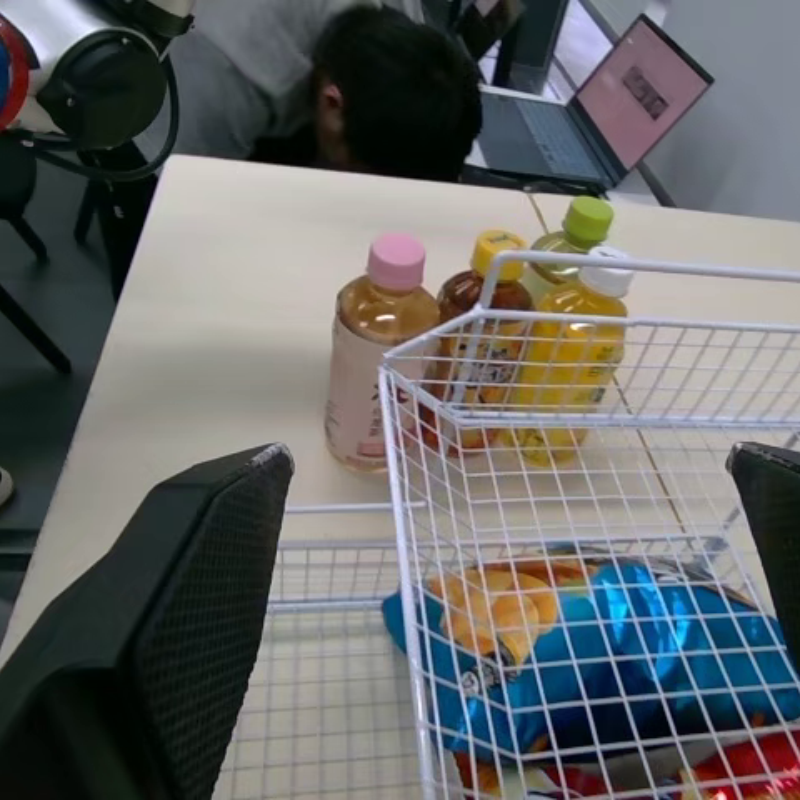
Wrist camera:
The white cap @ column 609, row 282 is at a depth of 38.5 centimeters.
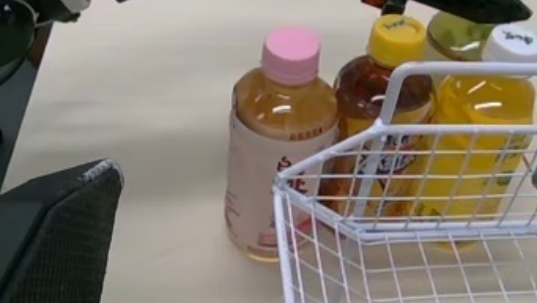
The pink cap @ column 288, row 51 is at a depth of 32.4 centimeters.
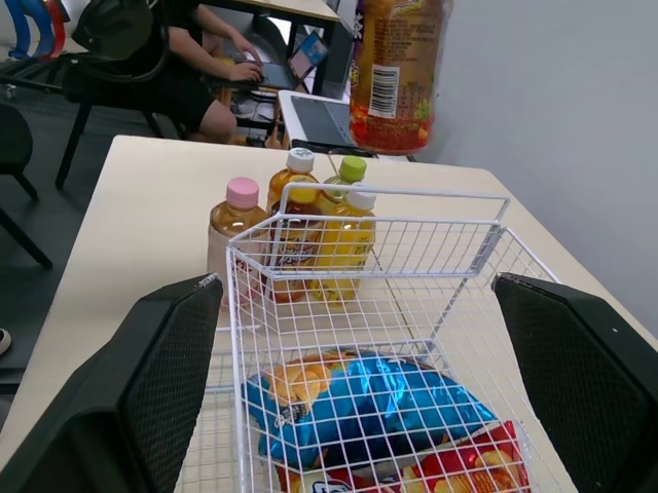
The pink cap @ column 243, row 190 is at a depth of 39.1 centimeters.
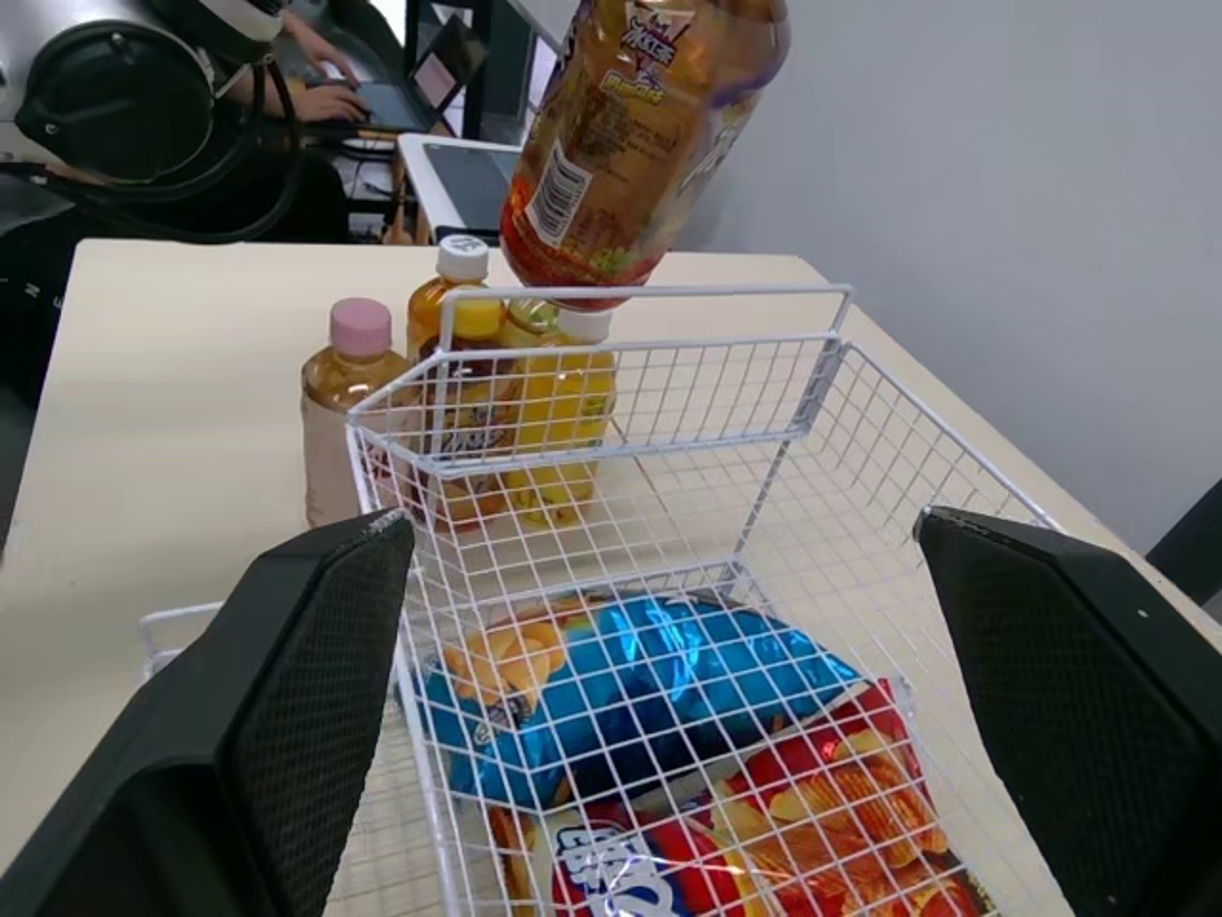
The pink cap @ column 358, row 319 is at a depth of 37.1 centimeters.
